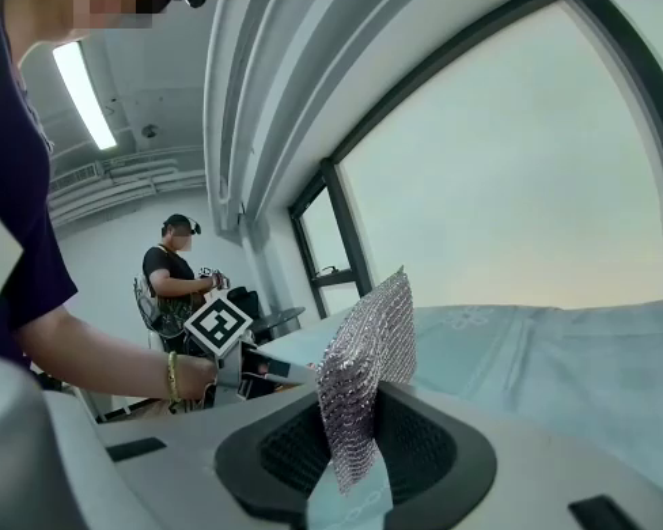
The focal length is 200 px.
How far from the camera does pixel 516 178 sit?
22.50 inches

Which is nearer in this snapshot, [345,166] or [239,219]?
[345,166]

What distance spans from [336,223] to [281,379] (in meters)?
1.585

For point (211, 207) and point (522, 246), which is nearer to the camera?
point (522, 246)

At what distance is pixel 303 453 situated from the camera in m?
0.065

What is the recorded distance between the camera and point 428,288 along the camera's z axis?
108.6 centimetres

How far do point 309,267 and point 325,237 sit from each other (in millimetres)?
519

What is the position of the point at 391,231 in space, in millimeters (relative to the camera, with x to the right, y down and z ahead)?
(372, -211, 1235)

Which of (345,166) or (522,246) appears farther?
(345,166)

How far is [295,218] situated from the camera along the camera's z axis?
2.347 metres

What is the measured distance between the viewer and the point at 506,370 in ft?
0.779

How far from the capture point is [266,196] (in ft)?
6.941

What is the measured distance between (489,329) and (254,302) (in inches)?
115.64

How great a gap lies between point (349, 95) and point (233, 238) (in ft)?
8.927

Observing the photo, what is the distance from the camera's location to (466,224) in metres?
0.808

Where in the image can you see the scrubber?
(366, 352)

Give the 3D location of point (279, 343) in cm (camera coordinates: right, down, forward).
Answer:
(-23.5, 34.0, 86.1)

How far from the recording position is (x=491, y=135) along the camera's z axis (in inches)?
23.81
